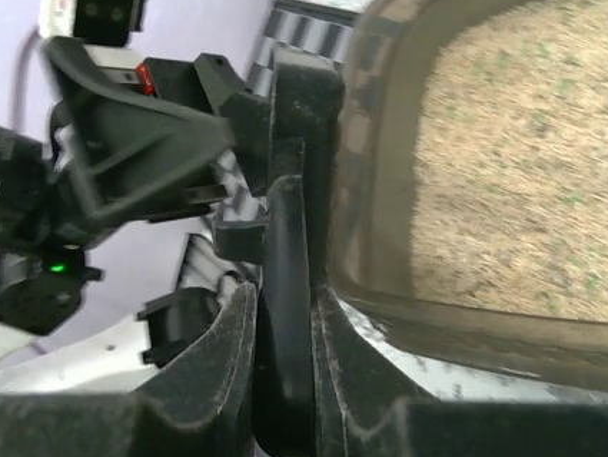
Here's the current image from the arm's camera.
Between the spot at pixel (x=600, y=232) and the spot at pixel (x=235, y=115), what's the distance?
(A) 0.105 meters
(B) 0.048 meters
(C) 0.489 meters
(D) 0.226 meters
D
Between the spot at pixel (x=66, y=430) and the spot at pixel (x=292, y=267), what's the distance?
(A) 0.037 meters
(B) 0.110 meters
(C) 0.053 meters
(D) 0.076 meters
B
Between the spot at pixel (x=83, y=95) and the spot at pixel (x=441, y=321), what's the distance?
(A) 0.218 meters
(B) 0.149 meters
A
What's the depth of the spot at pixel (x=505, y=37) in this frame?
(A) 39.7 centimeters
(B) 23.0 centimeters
A
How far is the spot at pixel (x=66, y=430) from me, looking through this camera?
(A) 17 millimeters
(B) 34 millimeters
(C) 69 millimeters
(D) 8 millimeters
B
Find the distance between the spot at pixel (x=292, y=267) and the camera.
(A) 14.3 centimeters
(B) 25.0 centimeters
A
